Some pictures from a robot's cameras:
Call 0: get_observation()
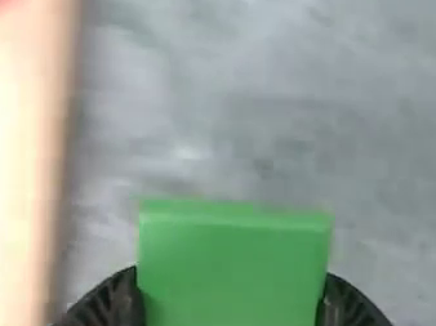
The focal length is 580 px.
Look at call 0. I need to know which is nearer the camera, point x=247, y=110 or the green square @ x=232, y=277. I'd say the green square @ x=232, y=277.
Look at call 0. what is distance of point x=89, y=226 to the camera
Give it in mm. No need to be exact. Somewhere near 148 millimeters.
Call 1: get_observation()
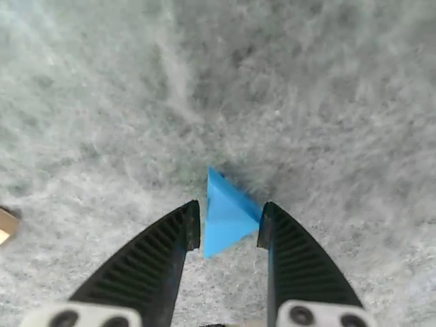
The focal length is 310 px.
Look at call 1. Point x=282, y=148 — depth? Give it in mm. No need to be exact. Approximately 118 millimeters.
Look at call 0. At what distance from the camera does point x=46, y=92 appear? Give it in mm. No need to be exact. Looks like 134 millimeters.
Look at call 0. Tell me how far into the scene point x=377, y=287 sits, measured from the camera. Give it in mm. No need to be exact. Point x=377, y=287 sits about 153 millimeters away.
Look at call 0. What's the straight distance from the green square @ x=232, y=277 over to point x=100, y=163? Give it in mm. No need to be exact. That's roughly 46 millimeters.
